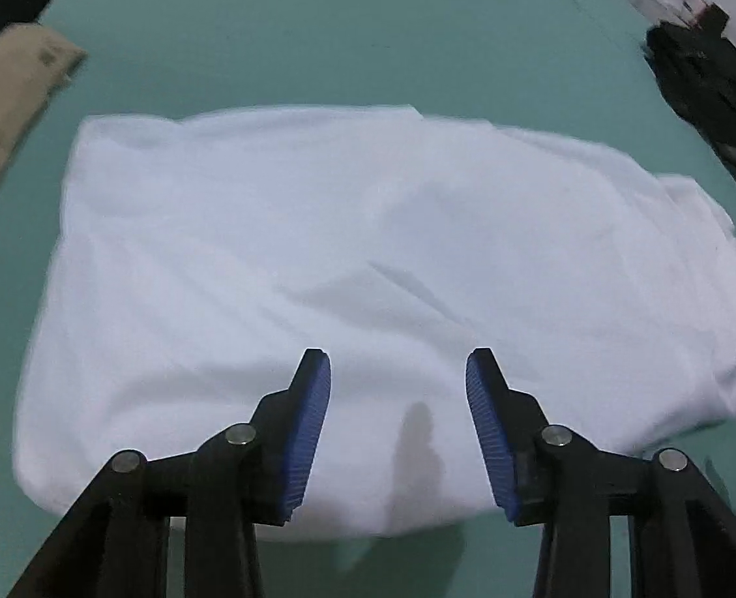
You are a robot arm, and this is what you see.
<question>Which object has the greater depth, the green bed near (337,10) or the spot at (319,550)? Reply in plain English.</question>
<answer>The green bed near (337,10) lies farther out.</answer>
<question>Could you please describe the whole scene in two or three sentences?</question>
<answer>A white piece of fabric with soft wrinkles is spread over a plain green surface. Two black gripper fingers with bluish inner pads reach in from the bottom, and a shadow falls on the fabric between them. A tan object is partly visible at the upper left, and a black object is partly visible at the upper right.</answer>
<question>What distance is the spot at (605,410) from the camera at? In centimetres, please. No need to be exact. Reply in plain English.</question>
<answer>Estimated at 17 cm.</answer>
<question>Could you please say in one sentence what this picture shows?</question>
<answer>A robot gripper with two dark fingers is positioned over a white cloth lying on a green surface.</answer>
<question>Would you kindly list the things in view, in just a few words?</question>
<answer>White cloth, green surface, gripper fingers, tan object, black object.</answer>
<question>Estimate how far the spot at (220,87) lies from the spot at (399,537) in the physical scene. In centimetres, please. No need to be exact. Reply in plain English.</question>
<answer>Straight line: 30 cm.</answer>
